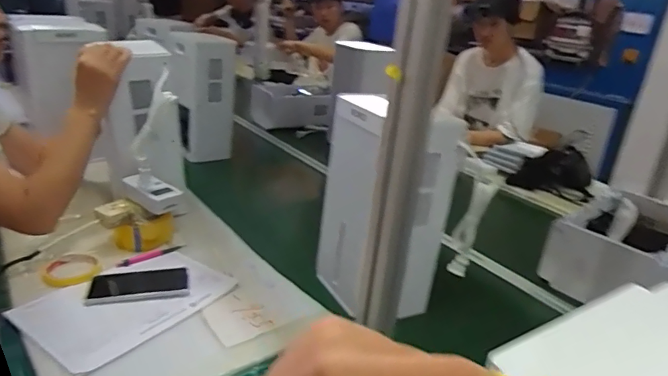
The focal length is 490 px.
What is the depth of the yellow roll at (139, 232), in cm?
98.6
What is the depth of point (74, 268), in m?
0.86
